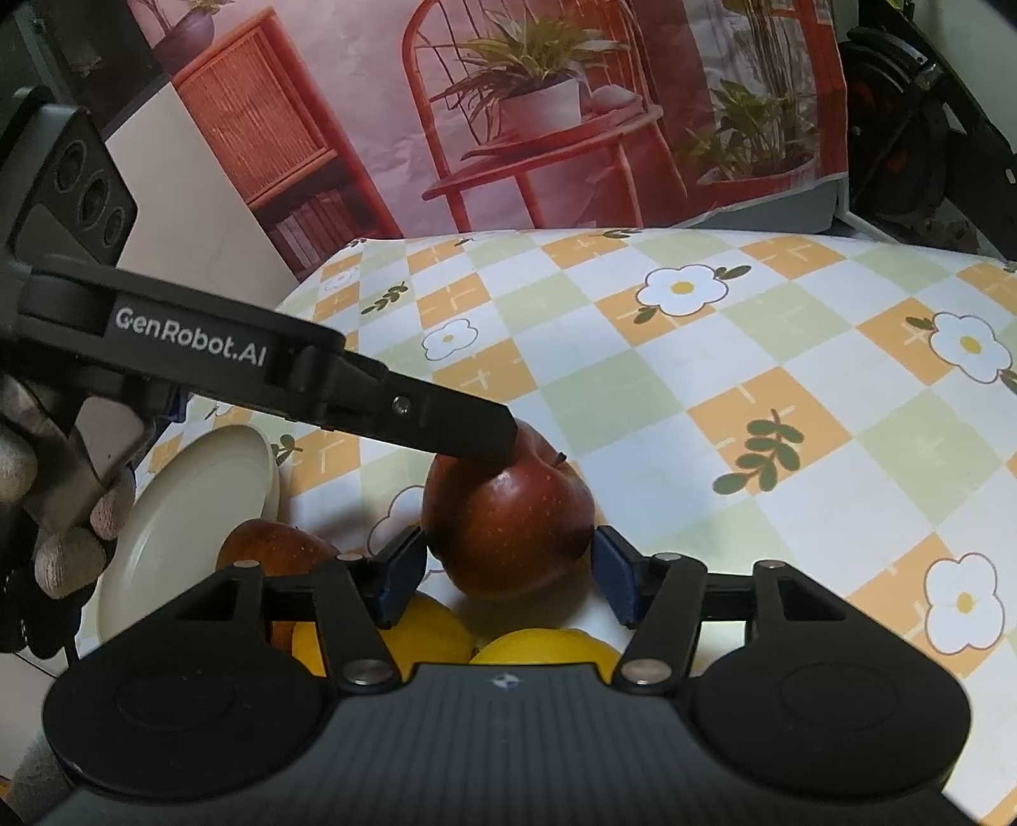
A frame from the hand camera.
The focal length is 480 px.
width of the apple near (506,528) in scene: 5 cm
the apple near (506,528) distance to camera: 12 cm
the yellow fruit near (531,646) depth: 11 cm
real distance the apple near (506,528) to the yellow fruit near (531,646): 3 cm
